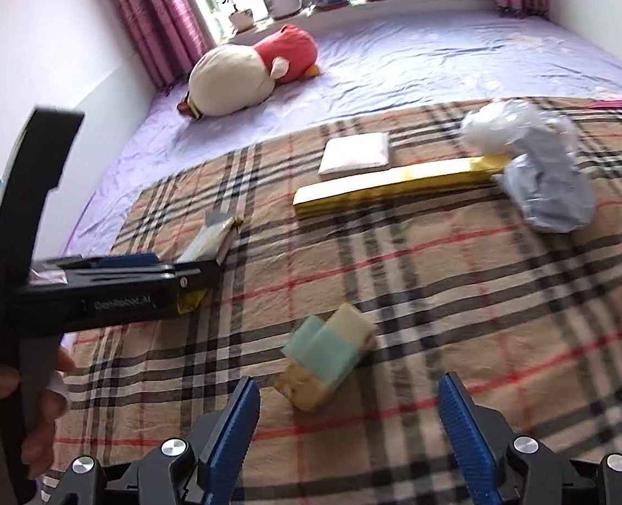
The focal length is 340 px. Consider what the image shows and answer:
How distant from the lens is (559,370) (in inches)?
4.48

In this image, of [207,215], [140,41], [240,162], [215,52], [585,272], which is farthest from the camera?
[140,41]

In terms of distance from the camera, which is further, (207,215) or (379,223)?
(207,215)

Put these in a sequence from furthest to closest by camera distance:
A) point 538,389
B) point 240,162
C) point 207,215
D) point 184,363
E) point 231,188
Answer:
point 240,162 > point 231,188 > point 207,215 > point 184,363 > point 538,389

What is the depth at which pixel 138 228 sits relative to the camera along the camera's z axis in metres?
0.317

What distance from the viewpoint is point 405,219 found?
20.4 cm

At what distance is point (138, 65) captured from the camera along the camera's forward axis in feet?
4.461

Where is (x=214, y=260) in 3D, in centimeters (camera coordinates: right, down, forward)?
(-6.2, 0.4, 21.2)

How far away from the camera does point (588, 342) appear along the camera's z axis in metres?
0.115

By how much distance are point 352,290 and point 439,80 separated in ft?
3.142

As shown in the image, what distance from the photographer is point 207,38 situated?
1491 mm

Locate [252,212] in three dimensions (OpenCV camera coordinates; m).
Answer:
(-0.046, -0.032, 0.261)

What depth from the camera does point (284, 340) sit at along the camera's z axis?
0.174 metres

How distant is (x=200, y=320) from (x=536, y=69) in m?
1.241

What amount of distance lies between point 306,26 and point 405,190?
1693 millimetres

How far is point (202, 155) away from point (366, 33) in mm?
1011

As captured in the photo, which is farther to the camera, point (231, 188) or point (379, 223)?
point (231, 188)

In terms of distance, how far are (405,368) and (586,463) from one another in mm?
94

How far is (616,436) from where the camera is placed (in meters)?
0.082

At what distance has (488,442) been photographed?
2.69 inches

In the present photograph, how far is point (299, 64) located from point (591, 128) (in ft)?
3.514

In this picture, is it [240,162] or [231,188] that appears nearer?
[231,188]

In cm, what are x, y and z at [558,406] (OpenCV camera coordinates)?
(10.5, 6.4, 10.4)
